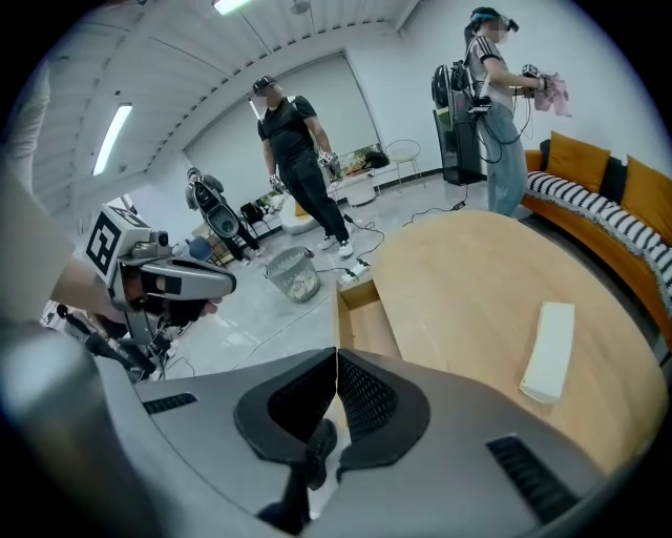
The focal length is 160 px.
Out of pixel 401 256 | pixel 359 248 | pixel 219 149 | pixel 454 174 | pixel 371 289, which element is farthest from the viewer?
pixel 219 149

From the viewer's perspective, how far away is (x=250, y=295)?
151.6 centimetres

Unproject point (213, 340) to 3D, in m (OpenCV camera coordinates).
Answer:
(-1.132, 0.649, 1.192)

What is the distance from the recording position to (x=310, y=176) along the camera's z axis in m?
1.09

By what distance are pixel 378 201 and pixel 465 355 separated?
7.459 ft

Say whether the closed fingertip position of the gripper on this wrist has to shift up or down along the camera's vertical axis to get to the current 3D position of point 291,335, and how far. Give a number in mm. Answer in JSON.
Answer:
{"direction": "down", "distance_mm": 355}

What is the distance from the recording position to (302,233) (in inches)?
88.74

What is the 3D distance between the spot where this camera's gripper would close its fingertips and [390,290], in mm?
268

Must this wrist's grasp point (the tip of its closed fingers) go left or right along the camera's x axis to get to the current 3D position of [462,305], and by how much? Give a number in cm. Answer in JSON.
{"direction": "right", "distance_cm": 23.9}

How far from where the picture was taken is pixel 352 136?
2130 mm

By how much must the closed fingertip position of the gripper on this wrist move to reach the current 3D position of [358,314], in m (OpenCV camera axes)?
(0.075, 0.077, 0.354)

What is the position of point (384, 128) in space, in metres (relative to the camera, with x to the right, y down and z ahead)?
(0.768, -2.223, 1.929)

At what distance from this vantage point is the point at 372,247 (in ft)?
4.26

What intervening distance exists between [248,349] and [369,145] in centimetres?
316.4

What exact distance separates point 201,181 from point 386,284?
237.2 cm

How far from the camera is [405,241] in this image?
0.45m

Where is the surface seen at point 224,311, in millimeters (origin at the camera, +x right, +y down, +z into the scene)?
(-1212, 441, 1496)

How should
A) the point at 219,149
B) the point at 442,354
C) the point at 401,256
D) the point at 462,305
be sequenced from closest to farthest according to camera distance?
the point at 442,354 → the point at 462,305 → the point at 401,256 → the point at 219,149

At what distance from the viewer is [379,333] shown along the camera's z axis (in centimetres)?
38.4

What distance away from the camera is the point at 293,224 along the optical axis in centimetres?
224.3

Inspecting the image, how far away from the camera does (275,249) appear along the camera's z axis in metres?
2.23

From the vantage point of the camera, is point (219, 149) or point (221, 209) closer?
point (221, 209)

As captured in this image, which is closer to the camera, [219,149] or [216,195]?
[216,195]

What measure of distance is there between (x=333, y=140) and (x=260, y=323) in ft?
9.15

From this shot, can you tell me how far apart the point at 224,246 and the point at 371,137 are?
11.198 feet

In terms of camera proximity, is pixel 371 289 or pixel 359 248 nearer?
pixel 371 289

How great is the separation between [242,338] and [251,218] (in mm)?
2379
